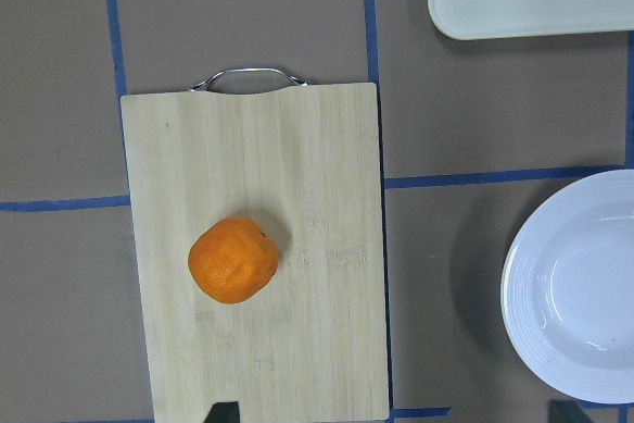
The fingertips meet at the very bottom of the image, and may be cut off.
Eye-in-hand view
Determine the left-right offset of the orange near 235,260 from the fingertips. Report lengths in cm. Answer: 11.0 cm to the left.
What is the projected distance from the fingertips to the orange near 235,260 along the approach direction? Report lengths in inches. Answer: 10.2 in.
